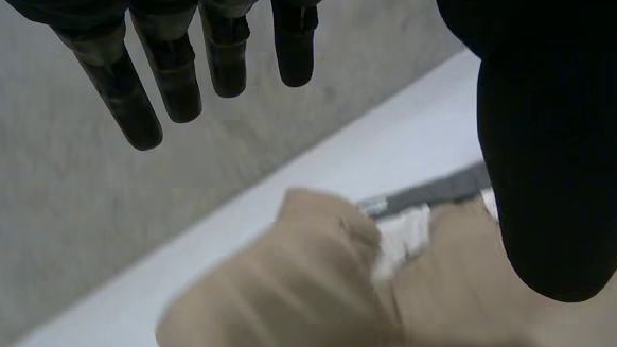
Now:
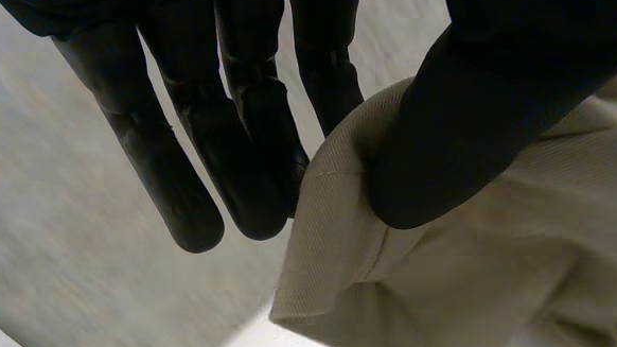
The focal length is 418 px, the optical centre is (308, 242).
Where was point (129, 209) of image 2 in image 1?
out of view
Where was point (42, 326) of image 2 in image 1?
out of view
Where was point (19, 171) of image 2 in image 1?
out of view
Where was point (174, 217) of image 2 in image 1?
moved
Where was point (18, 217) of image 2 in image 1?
out of view
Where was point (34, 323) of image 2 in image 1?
out of view
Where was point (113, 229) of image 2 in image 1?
out of view
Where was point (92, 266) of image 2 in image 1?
out of view
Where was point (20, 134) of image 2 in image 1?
out of view
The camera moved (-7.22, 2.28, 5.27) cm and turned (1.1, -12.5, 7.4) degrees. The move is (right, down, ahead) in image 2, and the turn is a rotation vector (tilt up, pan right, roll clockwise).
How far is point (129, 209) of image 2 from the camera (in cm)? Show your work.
In image 1: out of view, so can't triangulate
Depth by eye ≈ 60.8 cm
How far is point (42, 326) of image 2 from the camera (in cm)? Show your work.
In image 1: out of view, so can't triangulate
Depth by eye ≈ 60.9 cm
